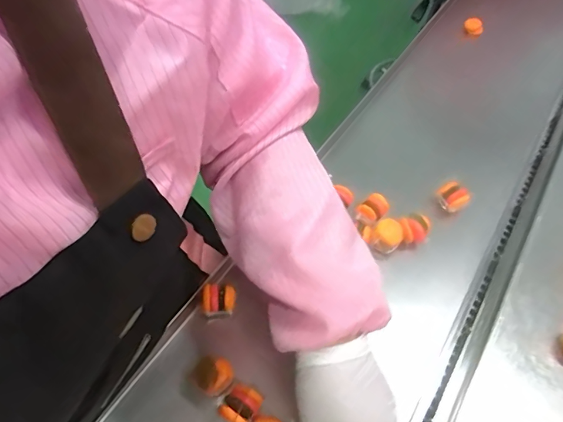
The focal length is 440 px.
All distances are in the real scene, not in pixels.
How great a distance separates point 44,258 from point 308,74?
24.2 centimetres

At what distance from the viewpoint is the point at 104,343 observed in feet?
0.87

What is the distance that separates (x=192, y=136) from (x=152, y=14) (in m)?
0.07

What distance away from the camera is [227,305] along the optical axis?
43.1 cm

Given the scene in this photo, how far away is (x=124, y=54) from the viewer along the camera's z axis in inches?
8.06

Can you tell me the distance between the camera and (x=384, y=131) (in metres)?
1.70

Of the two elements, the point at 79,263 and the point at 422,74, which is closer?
the point at 79,263

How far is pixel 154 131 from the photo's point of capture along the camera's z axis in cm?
22.8

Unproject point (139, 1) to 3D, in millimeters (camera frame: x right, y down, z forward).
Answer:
(-64, -94, 196)

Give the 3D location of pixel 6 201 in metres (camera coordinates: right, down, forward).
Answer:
(-0.119, -0.004, 0.192)

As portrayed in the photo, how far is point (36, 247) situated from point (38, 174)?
33 mm

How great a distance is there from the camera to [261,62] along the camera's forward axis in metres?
0.32

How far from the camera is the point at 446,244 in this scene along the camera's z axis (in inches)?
65.57

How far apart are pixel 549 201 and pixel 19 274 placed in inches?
25.23

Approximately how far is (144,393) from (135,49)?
496 millimetres

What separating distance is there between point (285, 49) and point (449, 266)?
1.46 metres

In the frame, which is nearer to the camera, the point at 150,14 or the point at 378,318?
the point at 150,14

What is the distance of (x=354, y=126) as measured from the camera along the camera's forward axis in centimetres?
181.5

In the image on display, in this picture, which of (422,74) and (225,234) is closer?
(225,234)

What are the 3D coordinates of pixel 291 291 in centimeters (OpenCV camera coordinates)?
(0.8, 5.9, 32.3)

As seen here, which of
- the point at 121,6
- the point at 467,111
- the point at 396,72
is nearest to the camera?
the point at 121,6

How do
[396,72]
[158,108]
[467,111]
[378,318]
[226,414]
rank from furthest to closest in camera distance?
[396,72], [467,111], [226,414], [378,318], [158,108]

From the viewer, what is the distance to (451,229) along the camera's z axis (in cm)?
164.0
